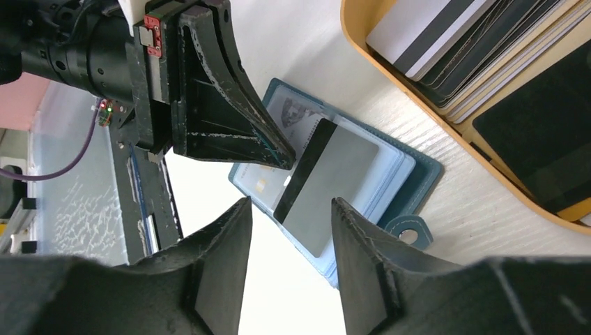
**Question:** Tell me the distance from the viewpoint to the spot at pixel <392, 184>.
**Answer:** 182 mm.

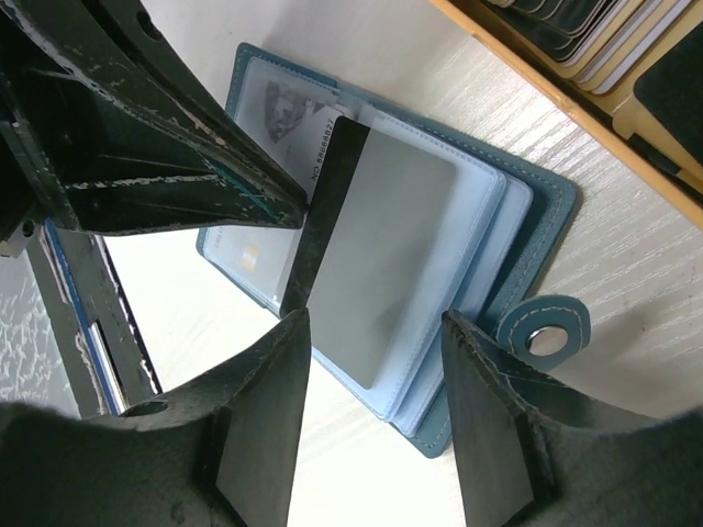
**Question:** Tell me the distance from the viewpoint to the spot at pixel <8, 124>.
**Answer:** 137 mm.

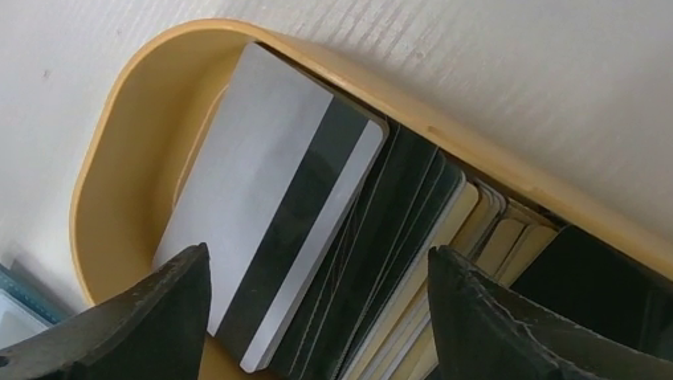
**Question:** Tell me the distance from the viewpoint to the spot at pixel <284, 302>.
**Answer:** 166 mm.

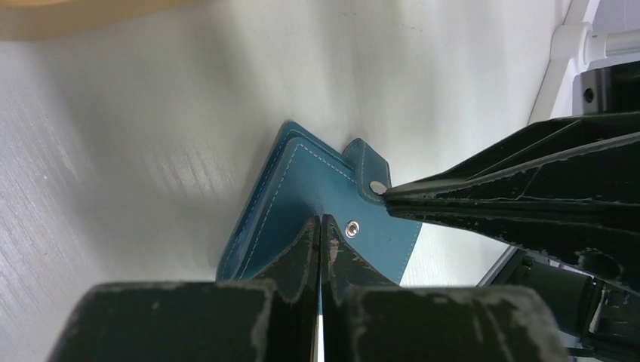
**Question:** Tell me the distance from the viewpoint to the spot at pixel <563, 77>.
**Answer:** 356 mm.

